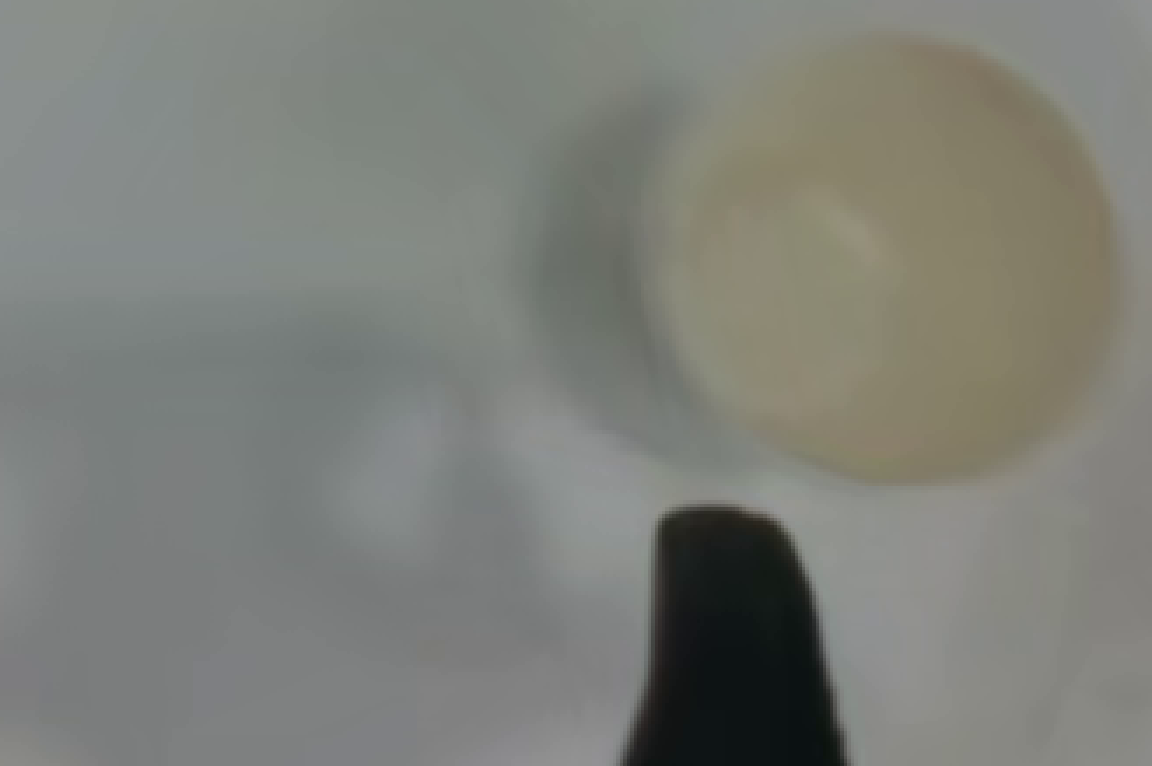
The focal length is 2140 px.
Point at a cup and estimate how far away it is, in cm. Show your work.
Position in the image: (887, 257)
Endpoints: (651, 321), (1110, 207)
Size in pixels = √((1110 − 651)² + (321 − 207)²) = 473 px
Real size ≈ 11.7 cm
Depth = focal length × real size / size in pixels = 2140 × 11.7 / 473 = 52.9 cm
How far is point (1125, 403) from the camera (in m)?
0.529
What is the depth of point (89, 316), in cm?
52.6
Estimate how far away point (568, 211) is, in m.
0.532
